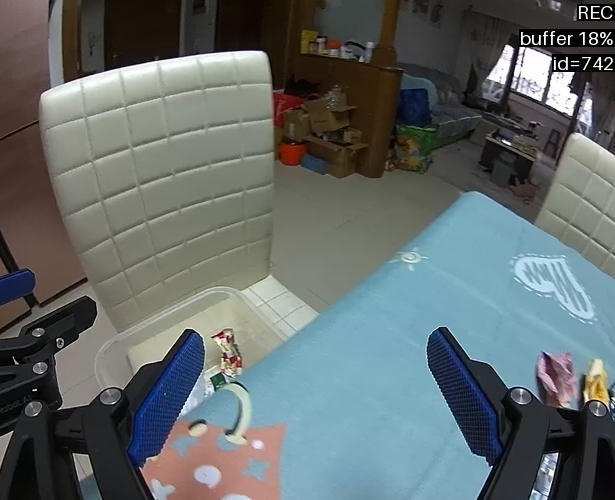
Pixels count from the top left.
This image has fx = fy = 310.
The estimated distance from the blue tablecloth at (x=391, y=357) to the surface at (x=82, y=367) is 1173 mm.
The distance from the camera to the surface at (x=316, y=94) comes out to 2111 mm.
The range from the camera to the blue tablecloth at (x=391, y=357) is 240 mm.
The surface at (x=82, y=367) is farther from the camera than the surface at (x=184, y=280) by 311 mm.
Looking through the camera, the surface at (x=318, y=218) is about 1771 mm away.
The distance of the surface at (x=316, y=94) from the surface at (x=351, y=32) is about 671 mm.
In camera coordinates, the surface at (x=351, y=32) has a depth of 2038 mm.
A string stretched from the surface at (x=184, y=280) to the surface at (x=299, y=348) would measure 391 mm.
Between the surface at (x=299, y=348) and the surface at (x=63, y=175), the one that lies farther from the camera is the surface at (x=63, y=175).
